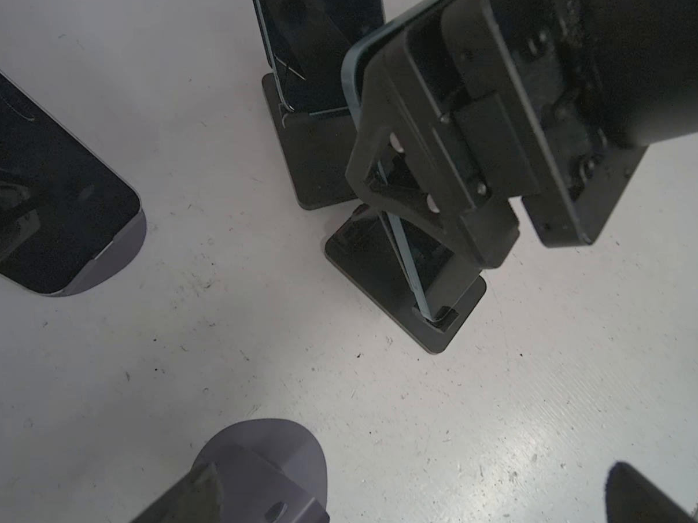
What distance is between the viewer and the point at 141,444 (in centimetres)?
25.5

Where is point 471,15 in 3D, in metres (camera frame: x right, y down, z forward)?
(0.028, -0.051, 0.082)

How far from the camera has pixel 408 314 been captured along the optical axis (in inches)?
11.16

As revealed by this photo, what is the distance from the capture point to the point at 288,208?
30.6 cm

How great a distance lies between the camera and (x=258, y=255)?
11.57 inches

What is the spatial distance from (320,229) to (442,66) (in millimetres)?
211

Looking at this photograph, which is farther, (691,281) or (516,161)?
(691,281)

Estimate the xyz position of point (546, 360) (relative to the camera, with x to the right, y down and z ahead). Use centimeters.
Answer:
(15.6, 7.3, 28.9)

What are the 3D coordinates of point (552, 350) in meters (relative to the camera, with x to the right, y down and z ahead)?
(0.162, 0.066, 0.292)

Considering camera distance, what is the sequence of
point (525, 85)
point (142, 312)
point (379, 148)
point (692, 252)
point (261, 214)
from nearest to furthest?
point (525, 85)
point (379, 148)
point (142, 312)
point (261, 214)
point (692, 252)

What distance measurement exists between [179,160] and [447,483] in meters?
0.290

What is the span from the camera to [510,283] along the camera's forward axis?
0.999 feet

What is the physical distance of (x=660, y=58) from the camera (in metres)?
0.072

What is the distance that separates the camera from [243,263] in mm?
291

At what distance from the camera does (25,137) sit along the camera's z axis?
0.217 m

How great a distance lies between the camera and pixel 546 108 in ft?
0.294

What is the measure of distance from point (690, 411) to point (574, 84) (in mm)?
336

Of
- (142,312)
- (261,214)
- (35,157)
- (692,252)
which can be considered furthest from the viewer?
(692,252)

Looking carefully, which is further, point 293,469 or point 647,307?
point 647,307

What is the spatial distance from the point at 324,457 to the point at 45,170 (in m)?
0.221

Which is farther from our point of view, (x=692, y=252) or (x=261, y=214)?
(x=692, y=252)

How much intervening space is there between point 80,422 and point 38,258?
95mm

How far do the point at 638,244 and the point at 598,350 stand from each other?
10.8 cm
